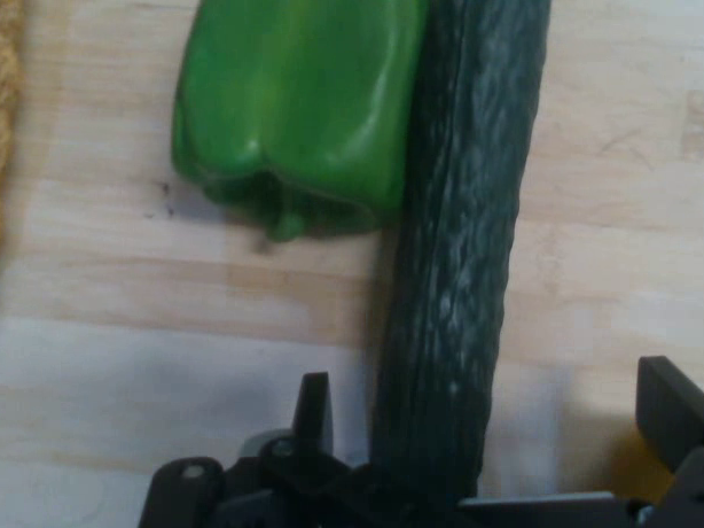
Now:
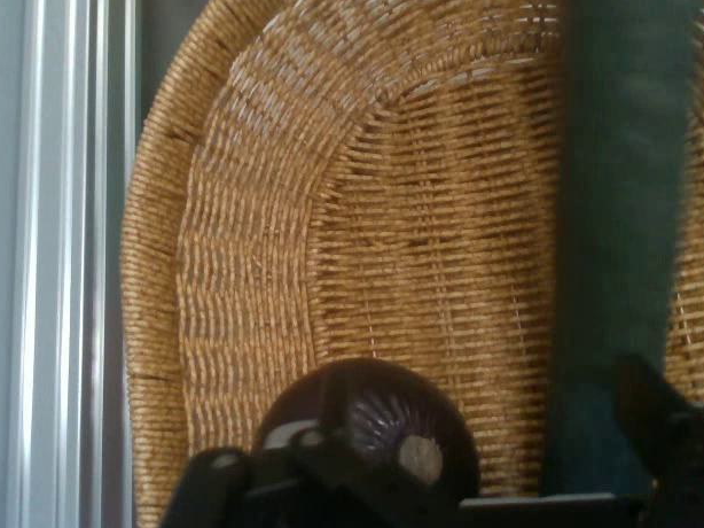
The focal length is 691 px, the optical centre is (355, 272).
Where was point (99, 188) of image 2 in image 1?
out of view
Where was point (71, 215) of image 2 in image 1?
out of view
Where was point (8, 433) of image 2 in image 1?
out of view
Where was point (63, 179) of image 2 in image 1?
out of view
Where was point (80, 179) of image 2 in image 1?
out of view
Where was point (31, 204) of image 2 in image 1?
out of view
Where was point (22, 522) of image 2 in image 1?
out of view
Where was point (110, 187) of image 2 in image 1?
out of view
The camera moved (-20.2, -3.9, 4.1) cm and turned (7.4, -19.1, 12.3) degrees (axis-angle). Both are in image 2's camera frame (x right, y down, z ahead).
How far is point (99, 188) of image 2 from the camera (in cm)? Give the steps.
Same point in image 1: out of view, so can't triangulate
Depth ~ 33.4 cm
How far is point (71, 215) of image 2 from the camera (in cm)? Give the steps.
Same point in image 1: out of view, so can't triangulate
Depth ~ 32.8 cm
